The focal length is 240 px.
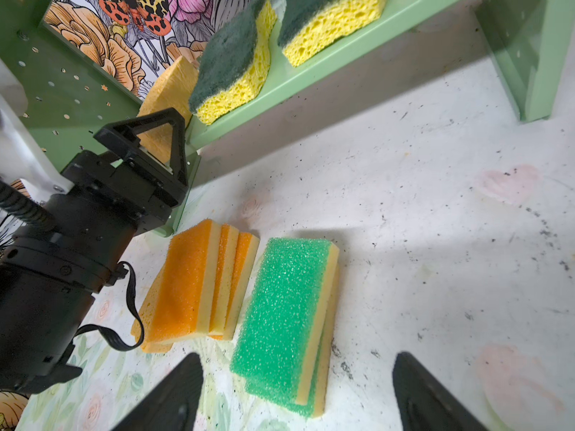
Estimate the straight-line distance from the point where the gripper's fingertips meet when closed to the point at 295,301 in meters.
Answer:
0.099

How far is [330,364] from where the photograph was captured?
194mm

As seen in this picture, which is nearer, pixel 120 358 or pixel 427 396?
pixel 427 396

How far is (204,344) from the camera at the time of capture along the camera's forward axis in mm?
287

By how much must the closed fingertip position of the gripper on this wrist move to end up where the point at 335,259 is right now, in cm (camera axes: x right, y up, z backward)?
(3.8, 1.9, -11.2)

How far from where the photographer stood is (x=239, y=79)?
182 mm

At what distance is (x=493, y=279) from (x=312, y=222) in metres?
0.165

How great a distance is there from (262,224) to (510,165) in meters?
0.254

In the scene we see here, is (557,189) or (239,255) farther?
(239,255)

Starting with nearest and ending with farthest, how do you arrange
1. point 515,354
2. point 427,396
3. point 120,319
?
point 427,396
point 515,354
point 120,319

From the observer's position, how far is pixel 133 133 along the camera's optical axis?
18.4 cm

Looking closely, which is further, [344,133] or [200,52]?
[200,52]

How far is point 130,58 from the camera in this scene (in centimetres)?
61.2

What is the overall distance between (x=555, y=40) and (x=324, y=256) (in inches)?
7.20

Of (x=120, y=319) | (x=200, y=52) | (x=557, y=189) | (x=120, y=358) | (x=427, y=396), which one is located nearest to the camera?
(x=427, y=396)

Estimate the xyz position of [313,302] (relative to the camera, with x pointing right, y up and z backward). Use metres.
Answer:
(0.021, -0.063, -0.183)

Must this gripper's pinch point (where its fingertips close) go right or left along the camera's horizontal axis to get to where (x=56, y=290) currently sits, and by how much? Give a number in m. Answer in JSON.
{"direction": "left", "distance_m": 0.143}

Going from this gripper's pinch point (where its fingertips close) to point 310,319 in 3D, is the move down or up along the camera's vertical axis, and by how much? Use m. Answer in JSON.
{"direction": "down", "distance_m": 0.019}

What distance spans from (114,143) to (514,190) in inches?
11.40

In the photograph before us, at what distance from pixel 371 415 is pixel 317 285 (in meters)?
0.092

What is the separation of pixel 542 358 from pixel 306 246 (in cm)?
16.1

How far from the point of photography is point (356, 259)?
0.221m

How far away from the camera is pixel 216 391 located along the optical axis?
9.77 inches

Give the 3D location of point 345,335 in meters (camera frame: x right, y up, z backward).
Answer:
(0.049, -0.095, -0.197)

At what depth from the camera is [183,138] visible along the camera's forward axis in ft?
0.738

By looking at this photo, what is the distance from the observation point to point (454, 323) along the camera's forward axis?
159 millimetres

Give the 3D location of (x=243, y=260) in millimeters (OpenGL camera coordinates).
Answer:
(-51, -52, -287)
